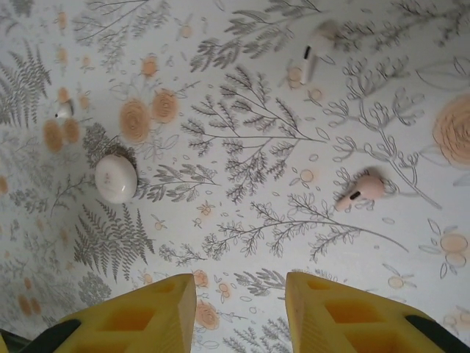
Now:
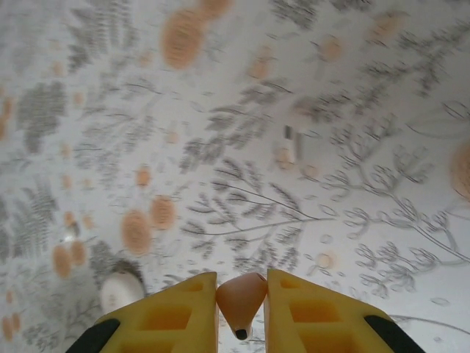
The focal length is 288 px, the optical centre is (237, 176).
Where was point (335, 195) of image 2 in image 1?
[333, 122]
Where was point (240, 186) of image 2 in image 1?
[247, 96]
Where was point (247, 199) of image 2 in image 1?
[251, 109]
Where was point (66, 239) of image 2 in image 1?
[59, 115]
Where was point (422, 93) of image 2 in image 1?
[441, 42]
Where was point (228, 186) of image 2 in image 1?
[236, 93]
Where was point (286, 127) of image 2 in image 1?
[307, 47]
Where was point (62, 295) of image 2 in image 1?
[52, 167]
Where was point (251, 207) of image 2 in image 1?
[254, 118]
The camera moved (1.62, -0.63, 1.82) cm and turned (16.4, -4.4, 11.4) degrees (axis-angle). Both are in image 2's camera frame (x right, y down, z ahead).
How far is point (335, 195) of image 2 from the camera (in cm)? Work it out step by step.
Same point in image 1: (333, 122)
Lens distortion: small
With the camera's turn undone = (333, 122) rotated by (-16.4, 4.4, -11.4) degrees = (351, 184)
Parallax in x = 351 - 335 = 16 px
Pixels from centre = 351 - 237 = 114 px
Depth = (focal length × move right - pixels from centre × move ahead) / parallax = (288 × 1.62 - 114 × 1.82) / 16 = (466.56 - 207.48) / 16 = 259.08 / 16 = 16.2 cm
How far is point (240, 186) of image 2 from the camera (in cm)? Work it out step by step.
Same point in image 1: (247, 96)
Lens distortion: small
With the camera's turn undone = (247, 96) rotated by (-16.4, 4.4, -11.4) degrees = (261, 177)
Parallax in x = 261 - 240 = 21 px
Pixels from centre = 261 - 237 = 24 px
Depth = (focal length × move right - pixels from centre × move ahead) / parallax = (288 × 1.62 - 24 × 1.82) / 21 = (466.56 - 43.68) / 21 = 422.88 / 21 = 20.1 cm
